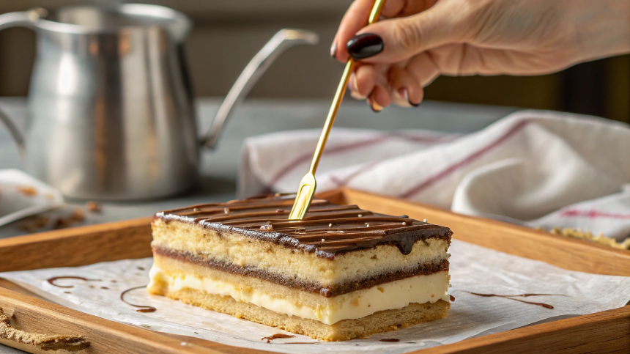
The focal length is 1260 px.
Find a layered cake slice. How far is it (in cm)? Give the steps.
Position in the image: (304, 267)
Opposite edges: (154, 251), (449, 280)
Apparent span = √((449 - 154)² + (280 - 251)²) = 296 px
Actual span ≈ 11.7 cm
Distance from the camera = focal length · actual span / apparent span = 1260 · 11.7 / 296 = 49.8 cm
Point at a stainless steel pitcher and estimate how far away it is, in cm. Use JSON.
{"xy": [113, 98], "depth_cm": 69.8}
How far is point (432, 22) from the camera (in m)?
0.570
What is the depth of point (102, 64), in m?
0.696
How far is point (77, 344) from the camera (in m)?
0.445
